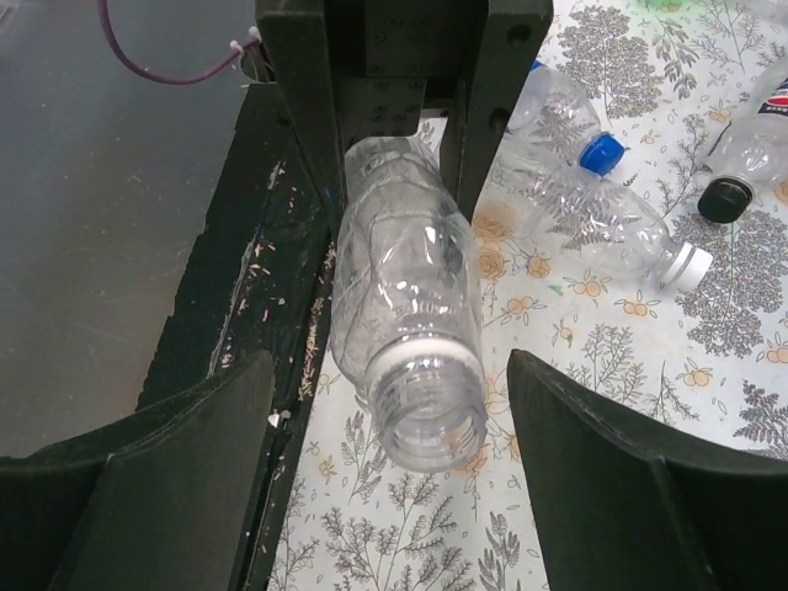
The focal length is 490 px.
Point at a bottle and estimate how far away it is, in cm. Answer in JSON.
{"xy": [406, 308], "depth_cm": 13.2}
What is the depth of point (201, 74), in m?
0.528
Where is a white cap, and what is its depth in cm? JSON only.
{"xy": [691, 265], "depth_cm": 31.8}
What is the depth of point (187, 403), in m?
0.100
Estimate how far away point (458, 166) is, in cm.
19.7
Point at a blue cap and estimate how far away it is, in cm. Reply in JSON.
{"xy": [600, 156], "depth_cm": 36.9}
